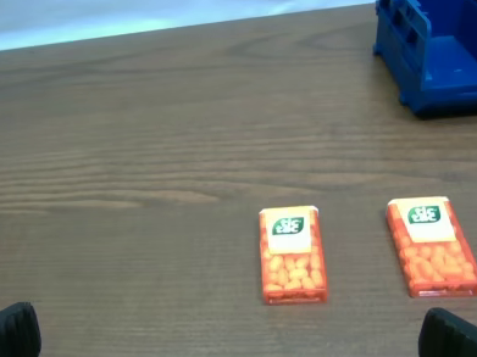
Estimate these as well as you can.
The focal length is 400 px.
If we only count the gripper's forward direction, how far is the orange candy box located at <439, 265> from the fingertips? -> 114 millimetres
Relative to my fingertips, how far to the side is the orange candy box located at <439, 265>? -> 115 millimetres right
